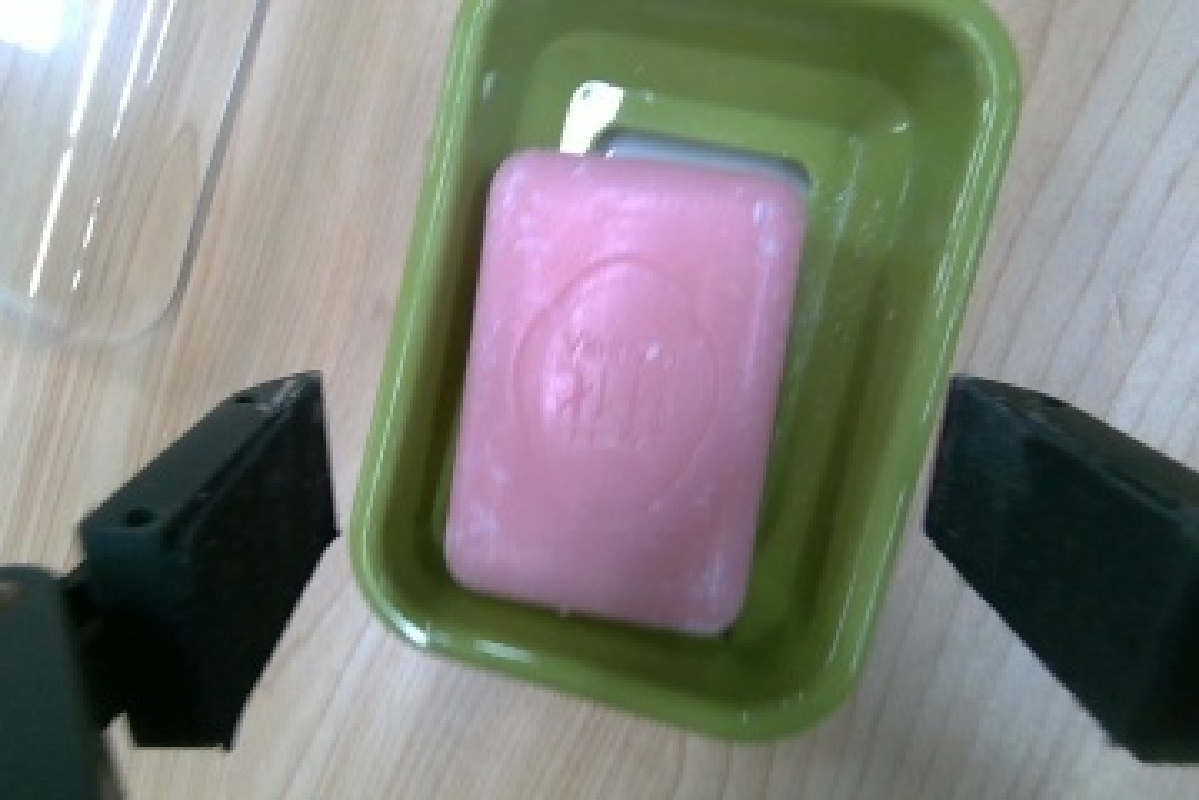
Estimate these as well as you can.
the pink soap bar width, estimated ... 5 centimetres
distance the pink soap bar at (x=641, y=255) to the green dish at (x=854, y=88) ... 5 centimetres
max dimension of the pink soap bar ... 7 centimetres
